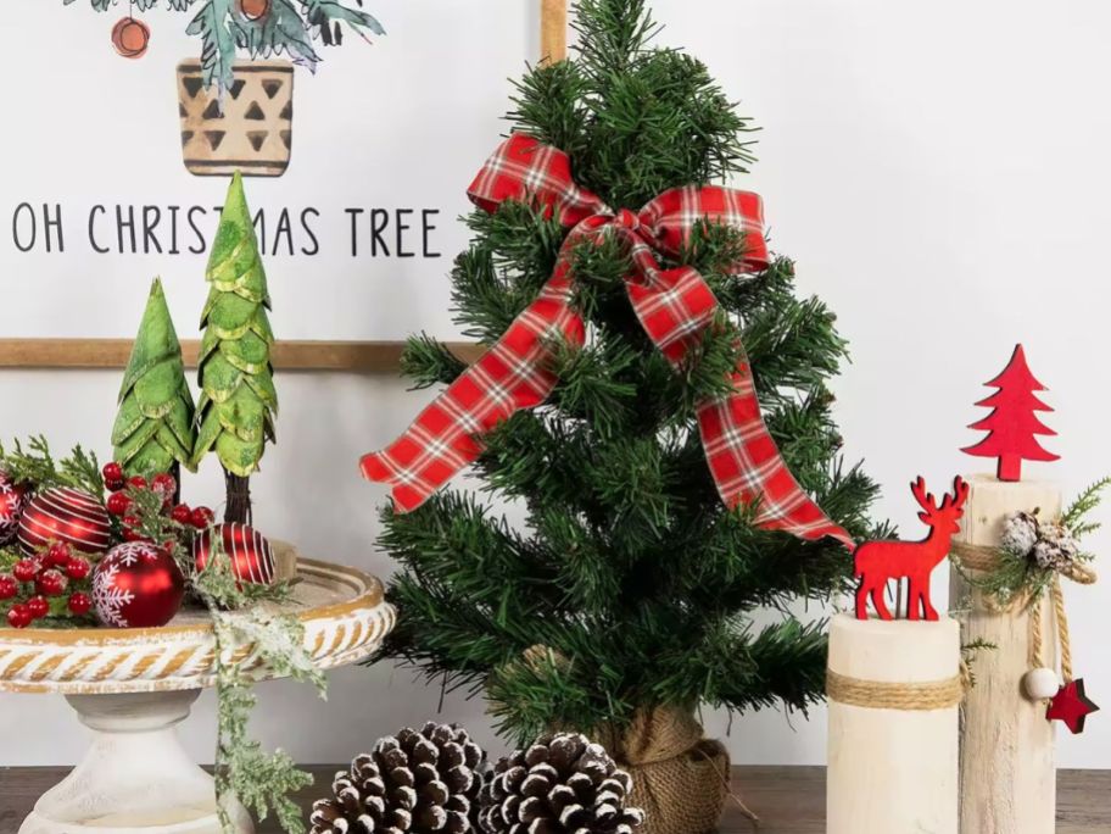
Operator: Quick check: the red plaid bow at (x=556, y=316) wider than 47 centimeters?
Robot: no
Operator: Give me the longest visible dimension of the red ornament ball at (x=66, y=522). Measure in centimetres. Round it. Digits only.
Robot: 6
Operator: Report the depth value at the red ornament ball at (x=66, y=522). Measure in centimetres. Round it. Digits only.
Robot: 133
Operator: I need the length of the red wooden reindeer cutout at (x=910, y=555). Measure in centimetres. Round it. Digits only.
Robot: 11
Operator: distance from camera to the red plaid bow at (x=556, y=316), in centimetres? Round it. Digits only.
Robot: 130
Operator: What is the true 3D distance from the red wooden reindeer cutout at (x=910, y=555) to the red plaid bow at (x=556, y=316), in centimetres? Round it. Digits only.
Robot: 28
